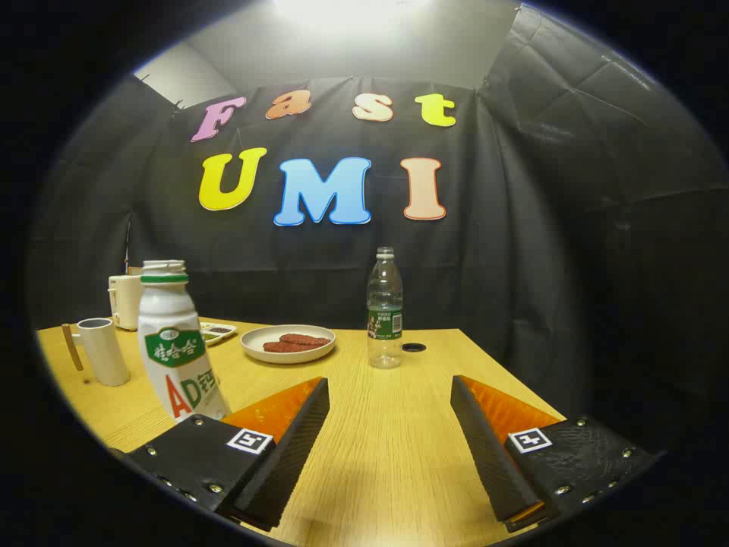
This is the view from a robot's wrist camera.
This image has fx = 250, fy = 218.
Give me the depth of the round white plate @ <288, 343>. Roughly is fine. 44cm
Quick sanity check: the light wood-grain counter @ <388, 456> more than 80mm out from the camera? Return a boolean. true
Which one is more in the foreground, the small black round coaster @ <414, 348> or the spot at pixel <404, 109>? the small black round coaster @ <414, 348>
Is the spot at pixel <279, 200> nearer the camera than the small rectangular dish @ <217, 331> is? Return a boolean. false
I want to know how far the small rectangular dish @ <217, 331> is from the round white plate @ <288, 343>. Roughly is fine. 21cm
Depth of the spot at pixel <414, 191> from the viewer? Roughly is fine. 79cm
